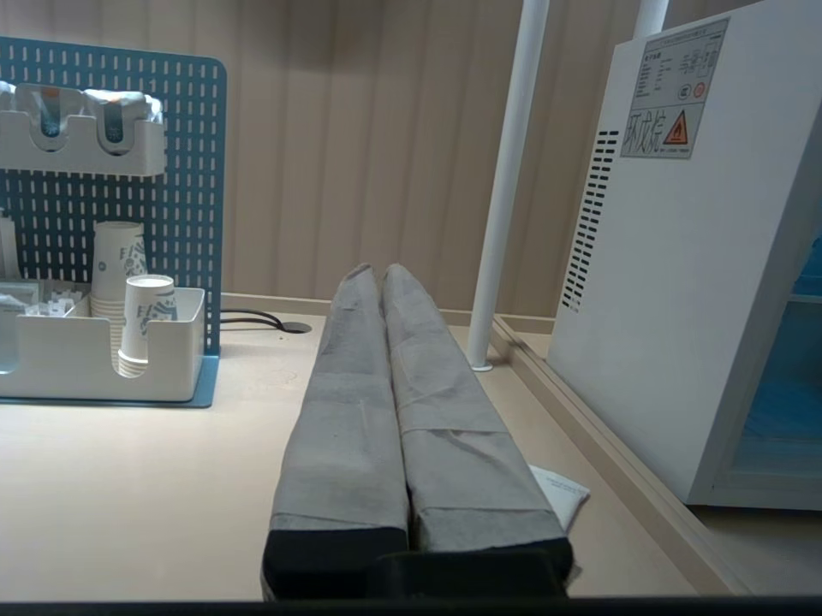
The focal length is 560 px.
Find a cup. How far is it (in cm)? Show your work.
Pixel: (149, 287)
Edge pixels: (125, 316), (173, 320)
Size in pixels = √((173 − 125)² + (320 − 316)²) = 48 px
Real size ≈ 5.1 cm
Depth = focal length × real size ÷ size in pixels = 560 × 5.1 ÷ 48 = 59.5 cm
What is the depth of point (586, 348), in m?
0.72
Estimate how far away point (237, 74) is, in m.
0.91
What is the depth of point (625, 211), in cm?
65.2
